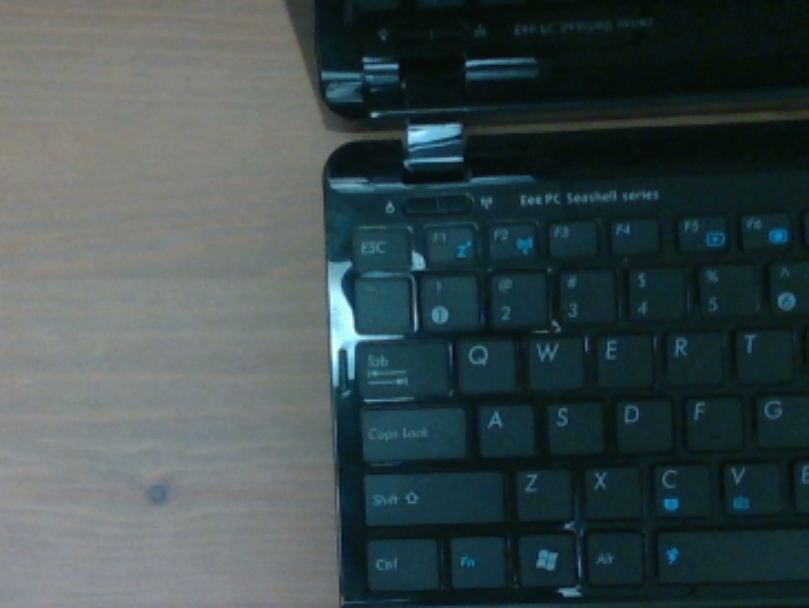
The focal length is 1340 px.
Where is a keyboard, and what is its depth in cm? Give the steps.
Location: (694, 382)
Endpoints: (674, 132), (689, 598)
Apparent span = √((689 - 674)² + (598 - 132)²) = 466 px
Real span ≈ 11.4 cm
Distance from the camera = focal length · real span / apparent span = 1340 · 11.4 / 466 = 32.8 cm
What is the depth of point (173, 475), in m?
0.37
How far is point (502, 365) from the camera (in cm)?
33.1
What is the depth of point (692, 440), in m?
0.33
